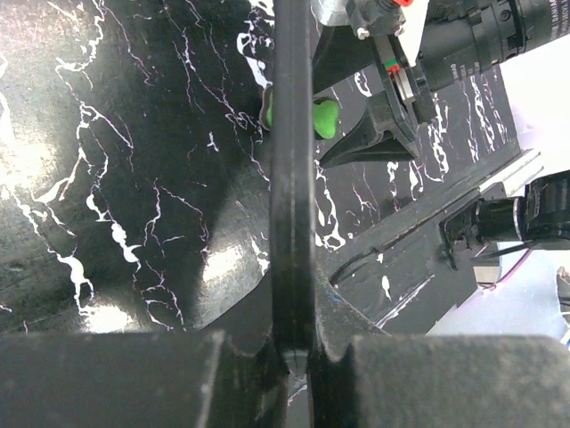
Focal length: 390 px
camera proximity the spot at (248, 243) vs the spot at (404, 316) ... the spot at (248, 243)
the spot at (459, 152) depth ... 54.7 centimeters
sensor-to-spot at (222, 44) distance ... 32.6 centimeters
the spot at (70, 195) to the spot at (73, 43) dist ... 10.1 centimeters
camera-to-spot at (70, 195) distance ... 24.8 centimeters
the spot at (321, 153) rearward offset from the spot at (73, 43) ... 12.3 centimeters
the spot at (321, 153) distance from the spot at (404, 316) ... 21.0 centimeters
